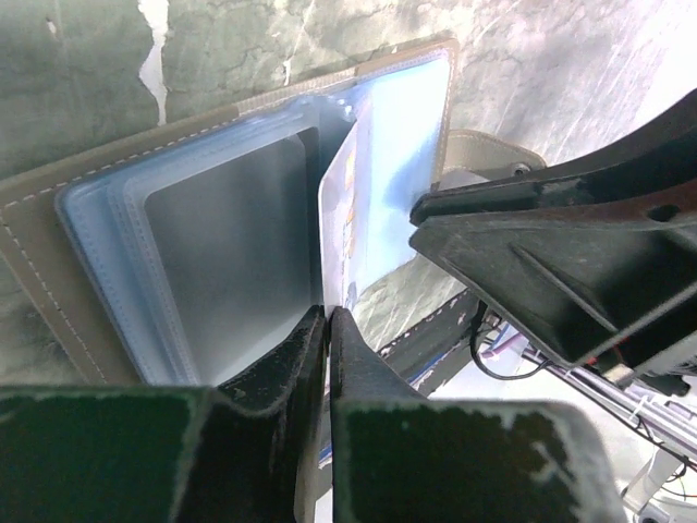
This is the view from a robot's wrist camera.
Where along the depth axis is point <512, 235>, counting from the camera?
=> approx. 15.3 cm
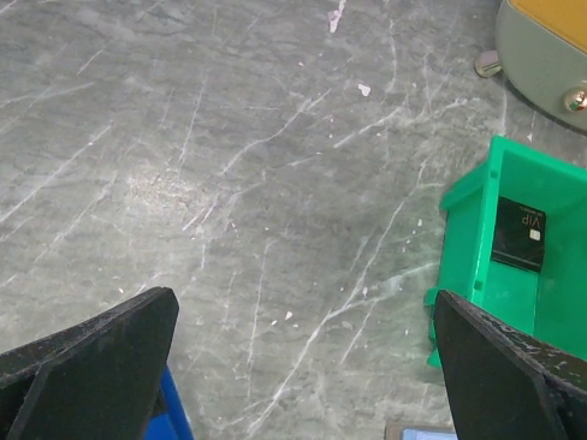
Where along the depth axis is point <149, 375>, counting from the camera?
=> approx. 13.5 cm
